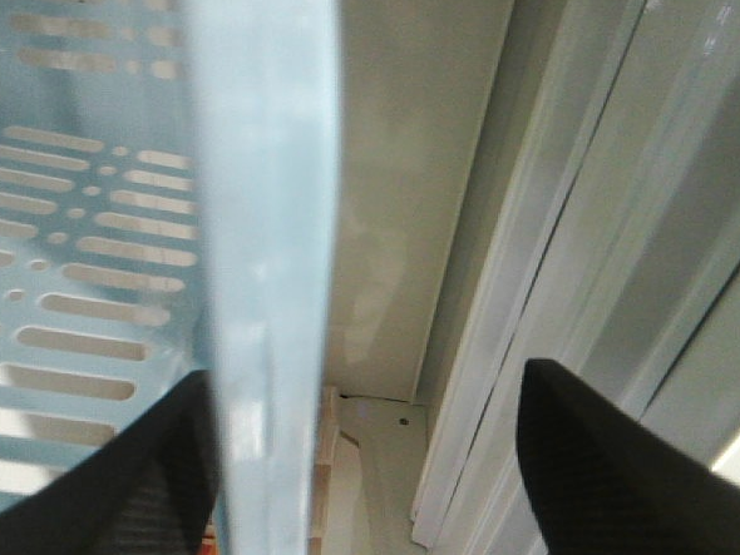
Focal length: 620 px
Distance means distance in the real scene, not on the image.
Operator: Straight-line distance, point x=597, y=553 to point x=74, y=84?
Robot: It's about 31.1 cm.
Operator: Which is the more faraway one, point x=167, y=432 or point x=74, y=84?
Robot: That would be point x=74, y=84.
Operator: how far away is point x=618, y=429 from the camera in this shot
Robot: The camera is 9.4 cm from point x=618, y=429.
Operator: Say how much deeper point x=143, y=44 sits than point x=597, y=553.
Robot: 21.1 cm.
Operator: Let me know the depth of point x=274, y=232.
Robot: It's 6.6 cm away.
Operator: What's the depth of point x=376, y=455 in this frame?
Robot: The depth is 63.6 cm.
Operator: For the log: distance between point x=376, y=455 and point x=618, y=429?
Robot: Estimated: 56.5 cm.
